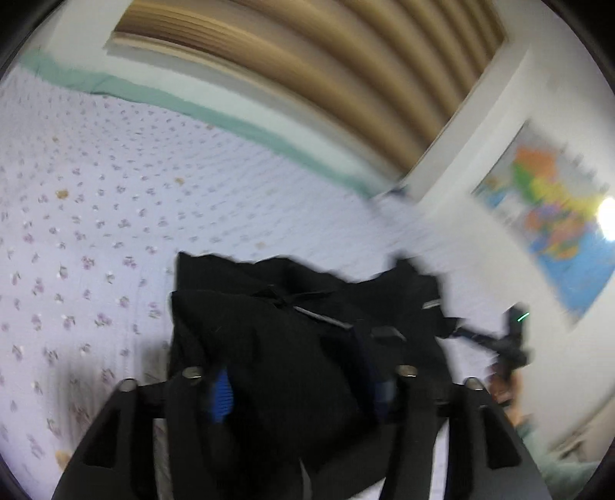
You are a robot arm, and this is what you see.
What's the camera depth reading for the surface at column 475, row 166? 95.1 cm
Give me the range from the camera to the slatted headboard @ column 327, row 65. 59.2 cm
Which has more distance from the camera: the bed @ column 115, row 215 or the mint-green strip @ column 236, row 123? the mint-green strip
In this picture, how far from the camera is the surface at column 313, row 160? 87.6 cm
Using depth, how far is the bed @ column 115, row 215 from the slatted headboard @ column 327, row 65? 76.4 cm
